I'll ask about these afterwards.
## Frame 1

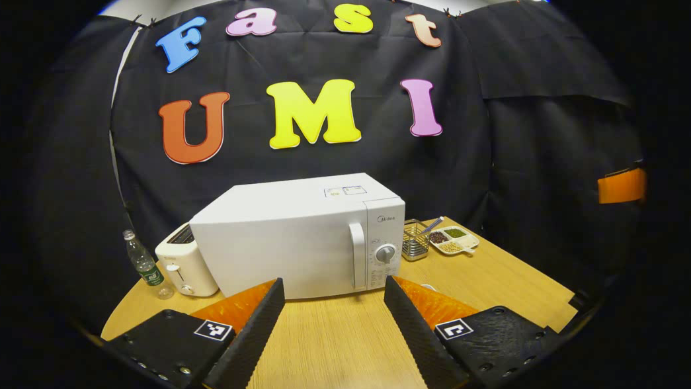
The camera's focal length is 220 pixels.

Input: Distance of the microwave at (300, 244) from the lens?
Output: 13.5 in
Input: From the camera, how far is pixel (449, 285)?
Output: 15.9 in
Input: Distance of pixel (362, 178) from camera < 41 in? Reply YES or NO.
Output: YES
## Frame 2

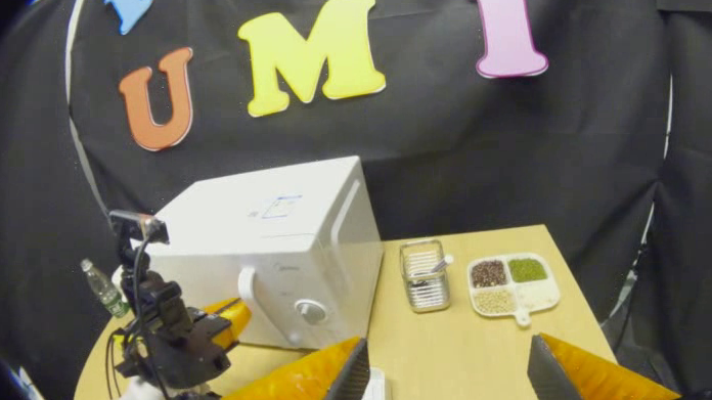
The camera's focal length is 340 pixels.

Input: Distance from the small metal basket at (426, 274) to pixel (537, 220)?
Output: 19.7 in
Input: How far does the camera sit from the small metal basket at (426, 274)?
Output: 20.3 in
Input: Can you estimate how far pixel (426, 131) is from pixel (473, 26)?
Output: 12.7 in
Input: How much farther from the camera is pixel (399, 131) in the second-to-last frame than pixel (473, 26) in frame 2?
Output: 5.0 in
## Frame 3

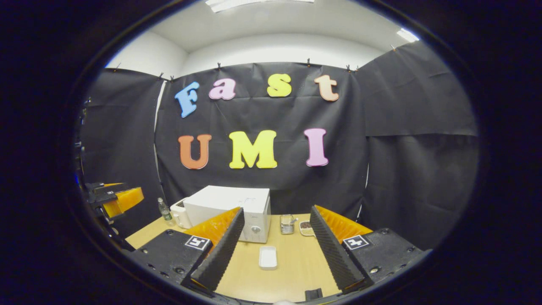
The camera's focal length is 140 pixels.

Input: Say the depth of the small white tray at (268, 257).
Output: 16.8 in
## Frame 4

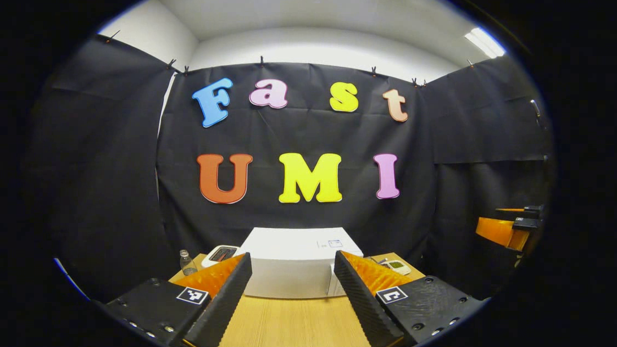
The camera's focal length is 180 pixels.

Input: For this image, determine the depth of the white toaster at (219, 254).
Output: 21.0 in
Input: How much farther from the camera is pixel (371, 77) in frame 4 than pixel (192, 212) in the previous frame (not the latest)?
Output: 17.7 in
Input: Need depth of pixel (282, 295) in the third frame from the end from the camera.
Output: 16.8 in
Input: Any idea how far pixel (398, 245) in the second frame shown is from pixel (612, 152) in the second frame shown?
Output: 25.1 in
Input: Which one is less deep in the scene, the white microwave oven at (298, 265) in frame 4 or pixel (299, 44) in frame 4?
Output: The white microwave oven at (298, 265) in frame 4
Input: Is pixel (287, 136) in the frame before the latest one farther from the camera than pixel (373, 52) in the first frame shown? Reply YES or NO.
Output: YES
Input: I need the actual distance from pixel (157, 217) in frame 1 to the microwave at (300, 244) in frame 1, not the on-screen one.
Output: 28.9 in
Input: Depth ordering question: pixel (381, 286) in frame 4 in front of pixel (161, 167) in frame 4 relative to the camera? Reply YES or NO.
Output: YES
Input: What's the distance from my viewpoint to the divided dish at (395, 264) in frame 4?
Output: 25.4 in
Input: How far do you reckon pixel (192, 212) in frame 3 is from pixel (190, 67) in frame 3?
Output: 56.4 in
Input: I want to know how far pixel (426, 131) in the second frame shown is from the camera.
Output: 30.6 in
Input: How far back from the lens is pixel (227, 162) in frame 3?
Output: 39.8 in
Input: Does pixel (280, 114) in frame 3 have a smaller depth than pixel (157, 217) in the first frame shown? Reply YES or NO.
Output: NO
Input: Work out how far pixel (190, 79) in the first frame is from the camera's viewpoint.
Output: 20.8 in
